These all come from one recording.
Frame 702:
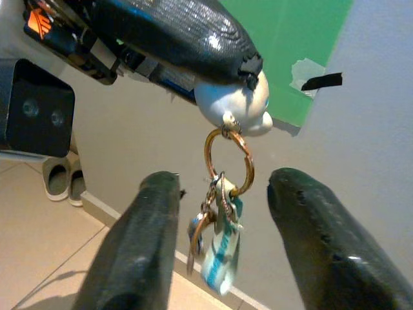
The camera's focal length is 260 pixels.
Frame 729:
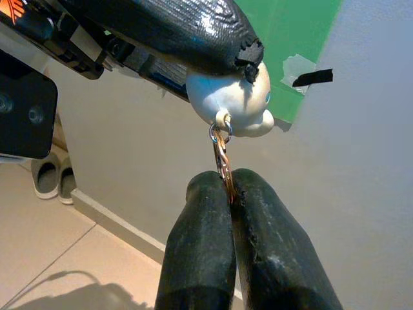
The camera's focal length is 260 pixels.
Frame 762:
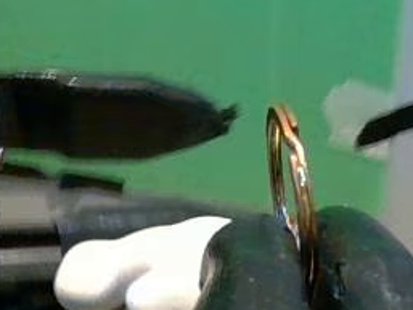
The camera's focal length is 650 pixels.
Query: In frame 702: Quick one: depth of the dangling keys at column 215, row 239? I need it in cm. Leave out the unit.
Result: 11.0
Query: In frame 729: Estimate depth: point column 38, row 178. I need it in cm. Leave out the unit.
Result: 108.0
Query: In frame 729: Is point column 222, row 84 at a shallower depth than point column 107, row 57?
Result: yes
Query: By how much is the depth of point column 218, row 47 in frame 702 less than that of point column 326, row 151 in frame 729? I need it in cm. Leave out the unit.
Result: 33.6
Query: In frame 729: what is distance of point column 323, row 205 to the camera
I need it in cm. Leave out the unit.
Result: 47.1
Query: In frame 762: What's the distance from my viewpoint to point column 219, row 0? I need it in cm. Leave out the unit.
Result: 43.3
